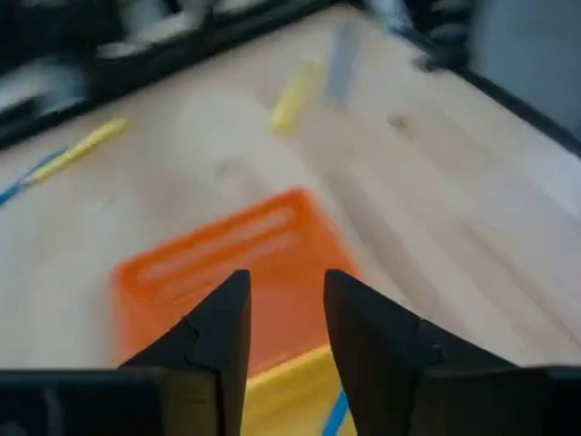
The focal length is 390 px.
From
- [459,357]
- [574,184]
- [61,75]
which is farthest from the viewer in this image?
[61,75]

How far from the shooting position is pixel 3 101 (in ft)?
1.78

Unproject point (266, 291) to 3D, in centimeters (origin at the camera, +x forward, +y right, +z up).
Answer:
(30.3, -1.9, -5.7)

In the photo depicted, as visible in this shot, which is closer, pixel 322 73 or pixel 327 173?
pixel 327 173

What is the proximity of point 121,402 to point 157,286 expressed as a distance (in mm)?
272

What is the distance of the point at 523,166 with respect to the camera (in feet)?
1.11

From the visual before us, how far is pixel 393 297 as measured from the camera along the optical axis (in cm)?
28.6

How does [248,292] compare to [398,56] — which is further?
[398,56]

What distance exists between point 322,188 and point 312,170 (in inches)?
1.01

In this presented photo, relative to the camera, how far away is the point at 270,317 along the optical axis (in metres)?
0.29

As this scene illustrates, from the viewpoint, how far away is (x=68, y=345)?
30.1cm

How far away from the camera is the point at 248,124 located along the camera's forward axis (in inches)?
17.10

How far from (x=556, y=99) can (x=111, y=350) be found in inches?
17.35

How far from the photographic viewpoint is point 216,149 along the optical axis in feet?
1.37

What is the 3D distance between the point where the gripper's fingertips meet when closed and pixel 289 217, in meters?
0.19

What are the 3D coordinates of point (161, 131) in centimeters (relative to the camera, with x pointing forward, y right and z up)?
(45.5, -15.4, 10.3)

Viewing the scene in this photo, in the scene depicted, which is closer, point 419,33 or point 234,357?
point 234,357

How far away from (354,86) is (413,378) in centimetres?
42.1

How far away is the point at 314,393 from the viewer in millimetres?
234

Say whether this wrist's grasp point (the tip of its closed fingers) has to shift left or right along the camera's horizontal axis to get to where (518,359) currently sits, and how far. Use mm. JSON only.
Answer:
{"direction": "right", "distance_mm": 139}

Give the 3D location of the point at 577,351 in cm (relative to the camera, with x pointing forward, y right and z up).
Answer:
(24.8, 17.1, -8.0)

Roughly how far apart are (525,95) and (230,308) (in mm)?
407

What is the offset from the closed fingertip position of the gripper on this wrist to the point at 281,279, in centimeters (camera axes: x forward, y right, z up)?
(19.8, -0.8, -2.8)

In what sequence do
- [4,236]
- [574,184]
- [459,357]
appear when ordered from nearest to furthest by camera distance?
[459,357]
[574,184]
[4,236]

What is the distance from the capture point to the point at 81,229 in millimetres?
378

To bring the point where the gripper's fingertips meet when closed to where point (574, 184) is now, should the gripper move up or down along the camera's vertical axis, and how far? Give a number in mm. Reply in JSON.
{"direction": "up", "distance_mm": 46}

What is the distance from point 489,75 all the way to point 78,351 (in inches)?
18.18
